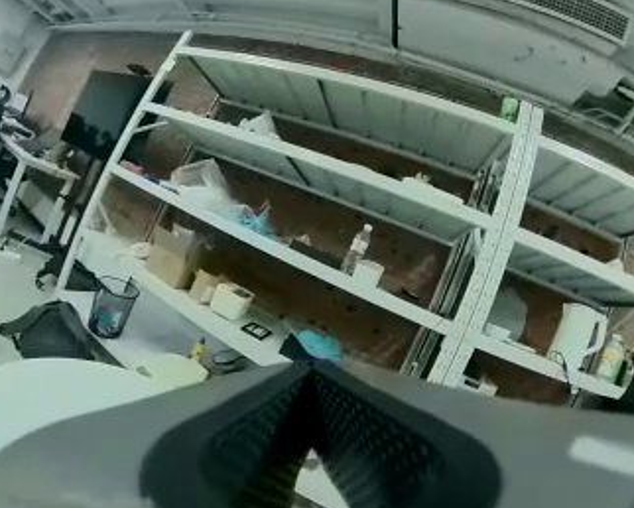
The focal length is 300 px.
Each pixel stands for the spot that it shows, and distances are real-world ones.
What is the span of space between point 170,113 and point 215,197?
0.541m

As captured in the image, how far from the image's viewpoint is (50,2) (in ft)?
7.756

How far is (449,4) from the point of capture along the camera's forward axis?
1.150m

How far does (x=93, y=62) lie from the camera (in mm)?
2443

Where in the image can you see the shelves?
[292,158]

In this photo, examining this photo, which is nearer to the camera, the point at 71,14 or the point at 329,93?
the point at 329,93

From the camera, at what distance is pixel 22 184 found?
236.7 cm

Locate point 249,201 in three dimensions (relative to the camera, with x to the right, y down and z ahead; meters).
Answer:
(-0.437, -0.331, 1.850)

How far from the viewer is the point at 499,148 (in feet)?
3.847

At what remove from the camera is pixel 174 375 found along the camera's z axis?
1.011 m

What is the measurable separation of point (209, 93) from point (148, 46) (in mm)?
1199

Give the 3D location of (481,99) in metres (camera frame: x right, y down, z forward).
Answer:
(1.082, -0.962, 1.627)

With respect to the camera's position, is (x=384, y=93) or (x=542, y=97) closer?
(x=384, y=93)

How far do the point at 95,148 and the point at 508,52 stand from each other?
274.2 centimetres

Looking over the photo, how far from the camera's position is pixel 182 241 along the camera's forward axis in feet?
4.199

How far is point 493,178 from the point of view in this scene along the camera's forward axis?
59.53 inches

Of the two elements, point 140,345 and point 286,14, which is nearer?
point 140,345

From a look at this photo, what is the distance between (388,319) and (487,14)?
170.7 cm
